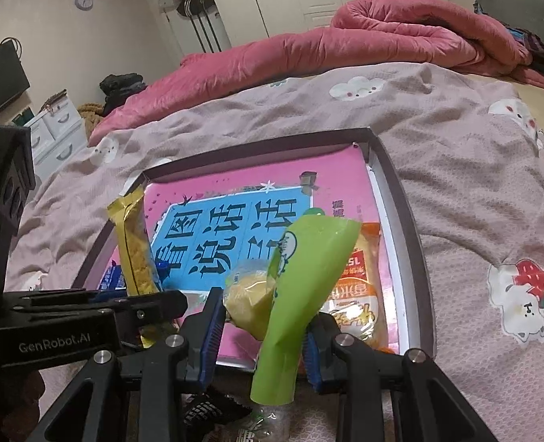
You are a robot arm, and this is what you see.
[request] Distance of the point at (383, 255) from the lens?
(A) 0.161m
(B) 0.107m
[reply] (A) 0.161m
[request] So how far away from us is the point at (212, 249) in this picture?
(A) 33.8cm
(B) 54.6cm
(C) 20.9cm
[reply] (C) 20.9cm
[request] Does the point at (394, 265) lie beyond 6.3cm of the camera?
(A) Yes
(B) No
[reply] (A) Yes
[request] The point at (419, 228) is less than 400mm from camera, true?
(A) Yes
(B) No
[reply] (A) Yes
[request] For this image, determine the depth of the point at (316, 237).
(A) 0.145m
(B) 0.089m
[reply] (B) 0.089m
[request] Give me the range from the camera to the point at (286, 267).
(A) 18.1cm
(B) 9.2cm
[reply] (B) 9.2cm
